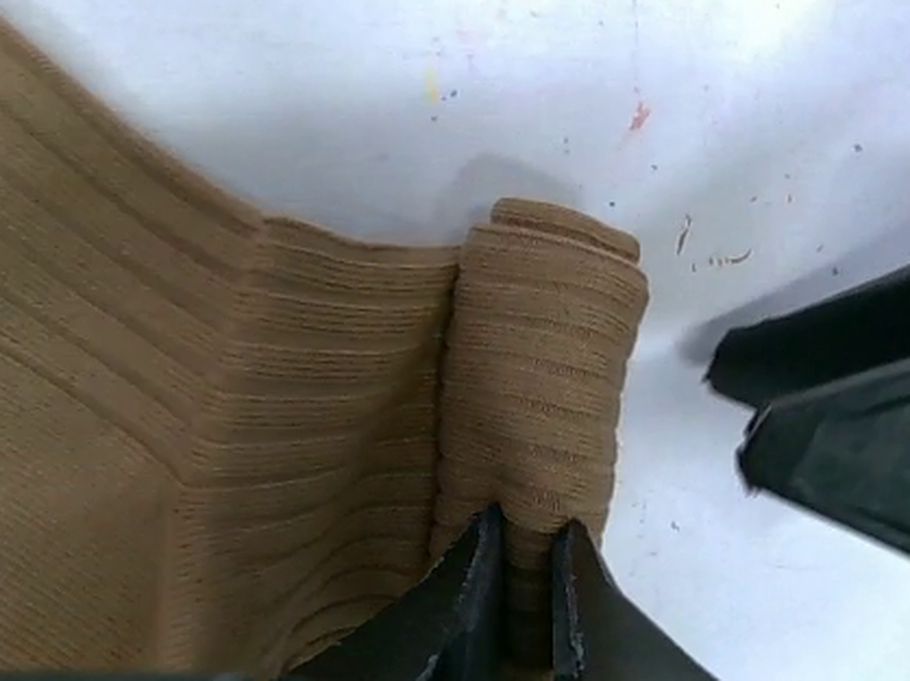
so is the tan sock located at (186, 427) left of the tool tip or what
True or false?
True
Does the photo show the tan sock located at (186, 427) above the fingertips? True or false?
True
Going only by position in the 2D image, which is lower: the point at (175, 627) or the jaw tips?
The point at (175, 627)
